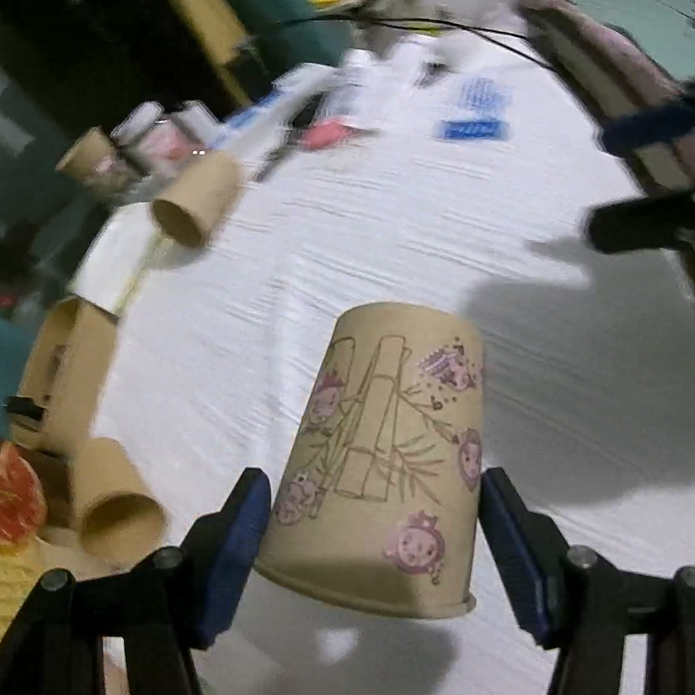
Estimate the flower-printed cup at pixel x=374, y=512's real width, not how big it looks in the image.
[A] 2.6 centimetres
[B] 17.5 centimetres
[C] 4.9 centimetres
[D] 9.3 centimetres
[C] 4.9 centimetres
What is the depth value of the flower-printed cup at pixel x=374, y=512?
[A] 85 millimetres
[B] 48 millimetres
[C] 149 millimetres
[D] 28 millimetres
[A] 85 millimetres
